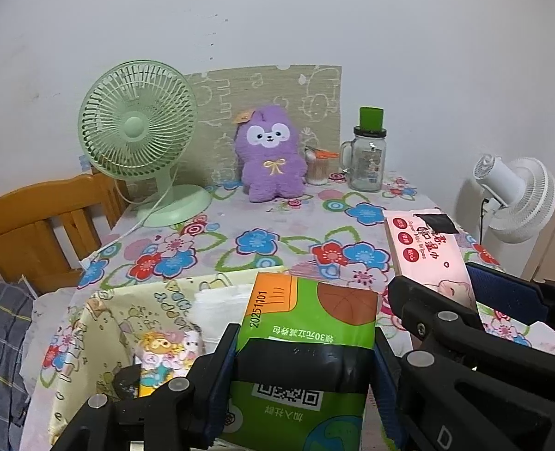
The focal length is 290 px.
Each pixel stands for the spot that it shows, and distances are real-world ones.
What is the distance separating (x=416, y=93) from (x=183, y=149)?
0.608 metres

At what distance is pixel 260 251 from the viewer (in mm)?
447

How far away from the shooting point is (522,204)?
0.588m

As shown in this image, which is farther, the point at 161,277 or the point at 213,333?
the point at 161,277

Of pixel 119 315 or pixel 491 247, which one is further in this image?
pixel 491 247

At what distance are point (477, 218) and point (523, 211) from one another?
29.6cm

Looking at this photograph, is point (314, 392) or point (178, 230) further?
point (178, 230)

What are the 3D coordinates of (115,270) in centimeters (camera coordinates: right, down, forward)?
(-28.0, 6.8, 42.9)

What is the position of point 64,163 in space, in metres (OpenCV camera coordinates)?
(-0.577, -0.184, 0.601)

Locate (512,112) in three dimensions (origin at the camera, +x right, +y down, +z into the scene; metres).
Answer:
(0.790, -0.425, 0.676)

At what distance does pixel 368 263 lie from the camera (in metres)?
0.399

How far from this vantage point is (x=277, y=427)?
75 millimetres

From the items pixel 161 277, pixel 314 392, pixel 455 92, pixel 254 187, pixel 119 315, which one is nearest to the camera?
pixel 314 392

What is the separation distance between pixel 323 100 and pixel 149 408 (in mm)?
704

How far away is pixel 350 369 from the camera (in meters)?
0.087

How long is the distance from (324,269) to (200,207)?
31.5 centimetres

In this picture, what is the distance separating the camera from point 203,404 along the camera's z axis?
0.065m

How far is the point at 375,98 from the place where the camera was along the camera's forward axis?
25.71 inches

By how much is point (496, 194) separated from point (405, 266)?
0.778 meters

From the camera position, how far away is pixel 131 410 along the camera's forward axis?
0.062m

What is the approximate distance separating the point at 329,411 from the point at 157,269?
0.404 meters

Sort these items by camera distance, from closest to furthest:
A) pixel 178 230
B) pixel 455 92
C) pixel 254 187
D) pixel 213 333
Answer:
pixel 213 333, pixel 178 230, pixel 254 187, pixel 455 92

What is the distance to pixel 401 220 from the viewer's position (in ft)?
0.484
